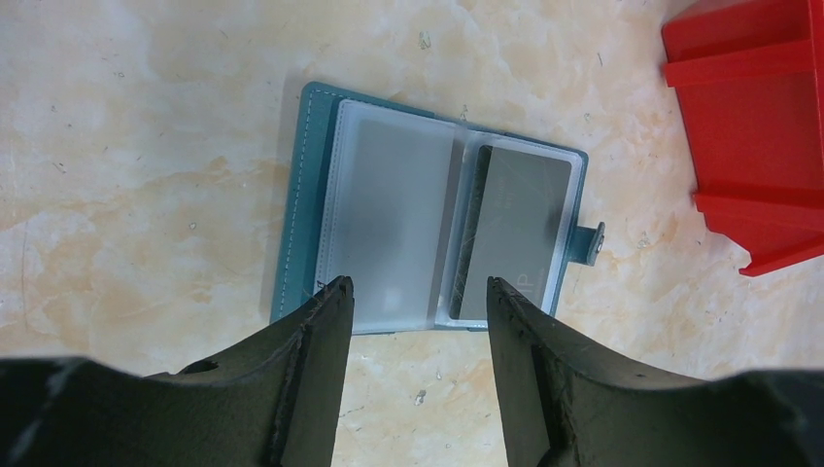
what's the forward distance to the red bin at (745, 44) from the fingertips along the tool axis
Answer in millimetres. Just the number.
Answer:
121
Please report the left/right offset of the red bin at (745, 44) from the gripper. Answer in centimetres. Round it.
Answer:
right: 16
